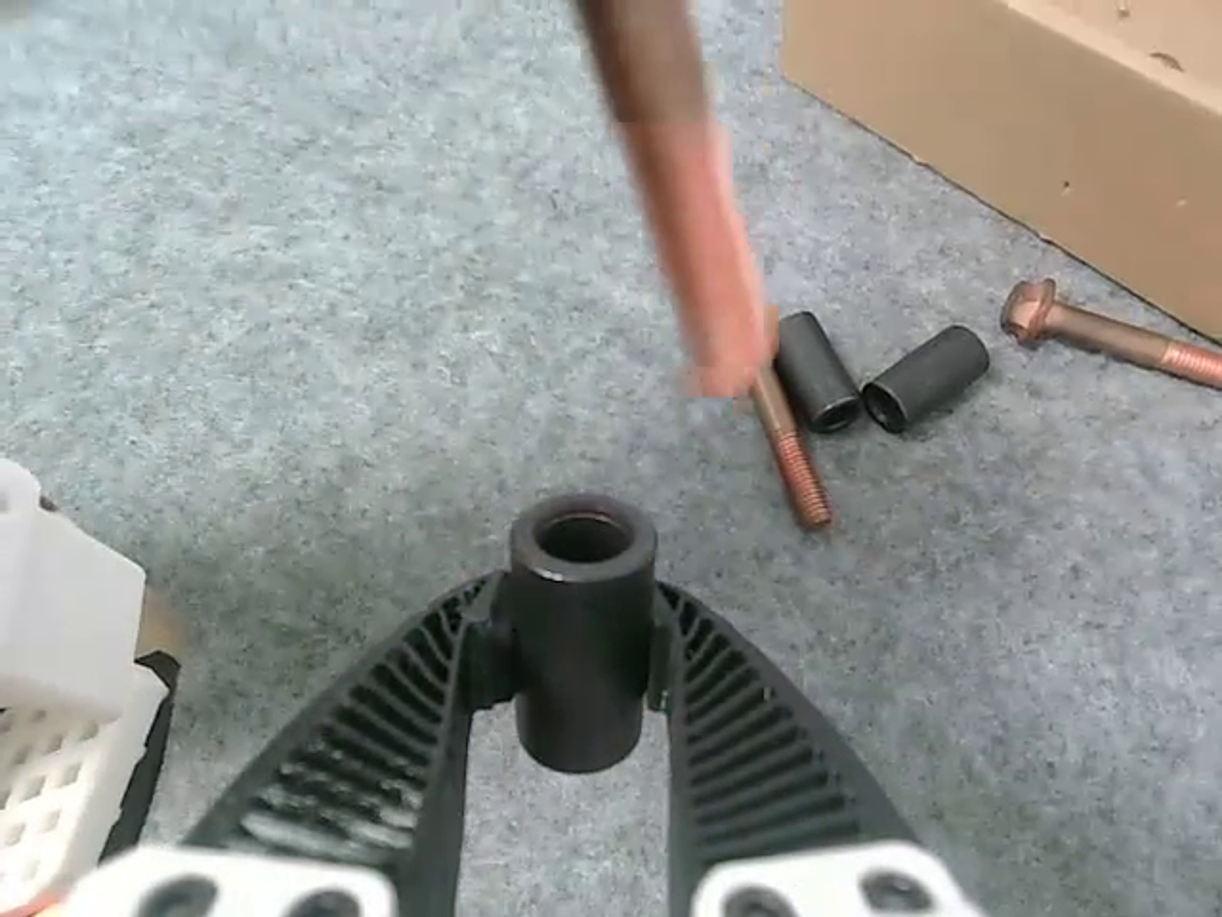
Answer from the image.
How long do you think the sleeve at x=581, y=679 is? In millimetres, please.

Around 41 millimetres

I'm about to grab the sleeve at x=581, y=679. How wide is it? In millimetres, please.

Around 25 millimetres

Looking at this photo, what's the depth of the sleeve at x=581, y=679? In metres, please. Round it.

Around 0.12 metres

